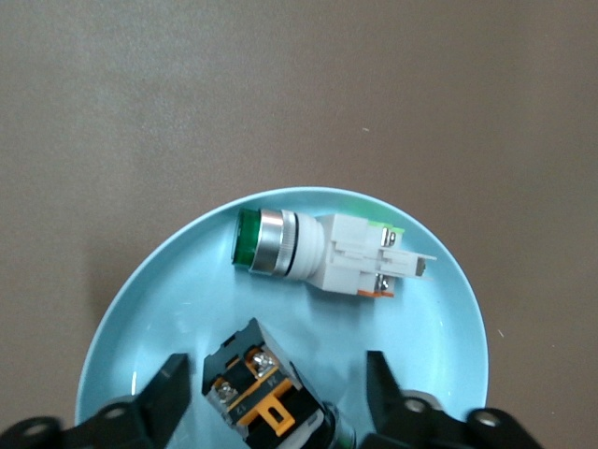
Operator: Could you work out the full three-part move from my fingertips to the blue plate seen at (185, 299) in cm?
Robot: Travel 4.1 centimeters left, 3.1 centimeters up and 0.2 centimeters back.
Operator: Is the component seen at (341, 253) on the gripper's right or left side?
Robot: Right!
Operator: In the end effector frame, what up/down move lines me up with the component seen at (341, 253) in cm?
Robot: Estimate: 5.4 centimeters up.
